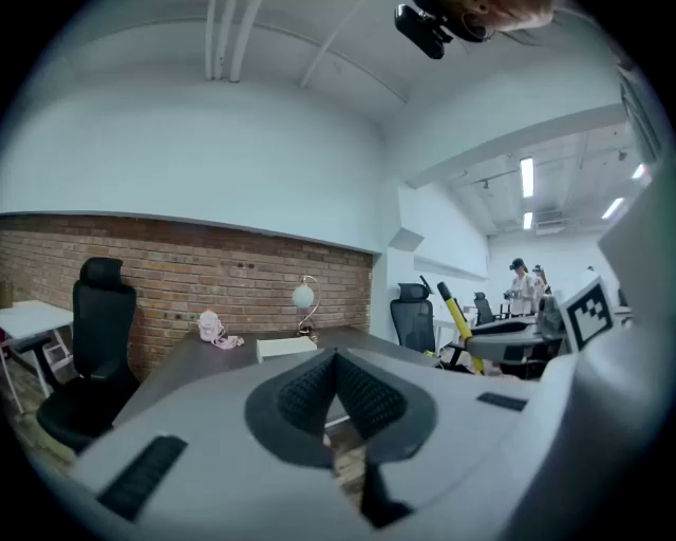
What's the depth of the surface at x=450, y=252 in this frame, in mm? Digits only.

2379

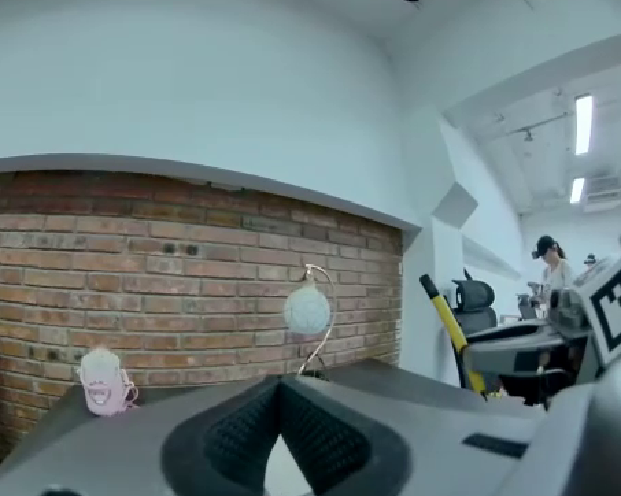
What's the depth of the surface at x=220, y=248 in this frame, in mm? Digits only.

633

